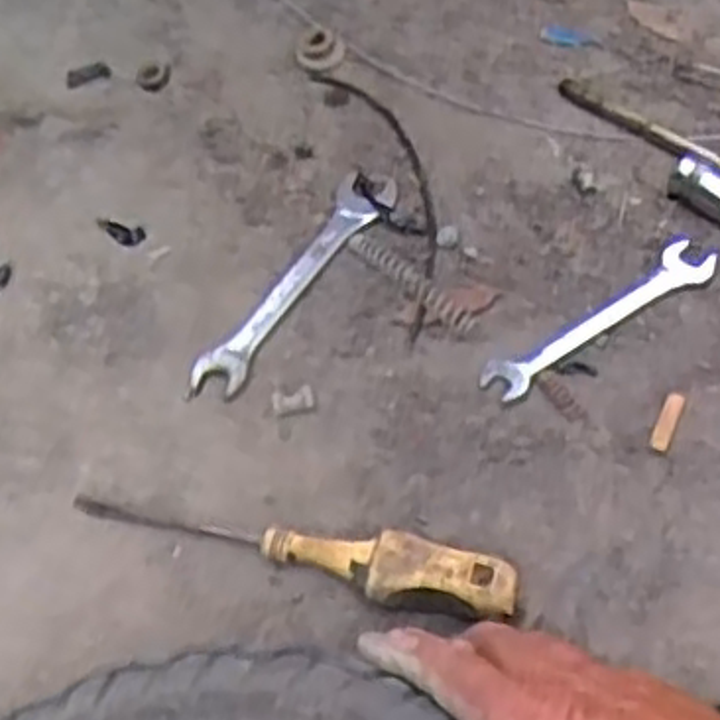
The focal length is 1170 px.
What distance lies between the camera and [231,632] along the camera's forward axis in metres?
0.555

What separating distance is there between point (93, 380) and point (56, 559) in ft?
0.338

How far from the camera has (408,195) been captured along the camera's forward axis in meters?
0.668

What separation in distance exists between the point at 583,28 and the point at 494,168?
0.126 m

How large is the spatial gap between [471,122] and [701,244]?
0.518ft

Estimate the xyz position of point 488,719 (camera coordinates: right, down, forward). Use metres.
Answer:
(0.047, 0.130, 0.421)

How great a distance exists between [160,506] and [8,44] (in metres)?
0.360

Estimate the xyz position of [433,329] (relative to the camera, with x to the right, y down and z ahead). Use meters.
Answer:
(0.039, -0.016, 0.612)

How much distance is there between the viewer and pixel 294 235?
0.669 m

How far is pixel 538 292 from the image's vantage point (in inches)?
24.59

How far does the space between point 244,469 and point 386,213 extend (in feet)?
0.552

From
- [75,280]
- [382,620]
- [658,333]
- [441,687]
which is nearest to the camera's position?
[441,687]

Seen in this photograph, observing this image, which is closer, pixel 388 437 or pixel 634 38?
pixel 388 437

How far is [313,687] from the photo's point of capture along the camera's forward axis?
45.0 cm

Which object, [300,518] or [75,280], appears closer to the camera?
[300,518]

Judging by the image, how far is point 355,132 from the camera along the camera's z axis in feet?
2.290

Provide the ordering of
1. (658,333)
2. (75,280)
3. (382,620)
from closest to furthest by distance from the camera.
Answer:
(382,620)
(658,333)
(75,280)

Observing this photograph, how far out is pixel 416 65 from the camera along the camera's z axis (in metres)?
0.721

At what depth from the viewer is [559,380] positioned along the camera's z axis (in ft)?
1.928

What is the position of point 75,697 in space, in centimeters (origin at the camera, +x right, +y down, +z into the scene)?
(-10.9, 13.0, 46.3)

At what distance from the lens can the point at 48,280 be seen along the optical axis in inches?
26.19

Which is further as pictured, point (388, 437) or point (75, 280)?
point (75, 280)

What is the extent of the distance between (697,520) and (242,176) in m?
0.328
